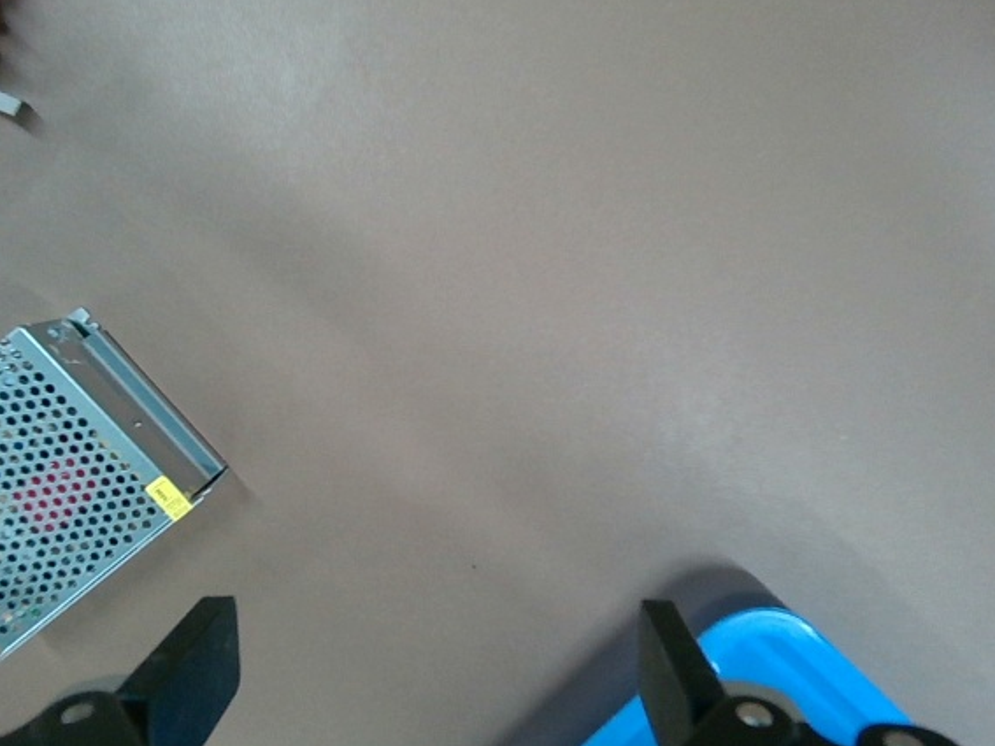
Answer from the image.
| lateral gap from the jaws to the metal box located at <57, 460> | Left by 16.5 cm. |
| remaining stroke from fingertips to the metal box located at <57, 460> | 11.6 cm. |
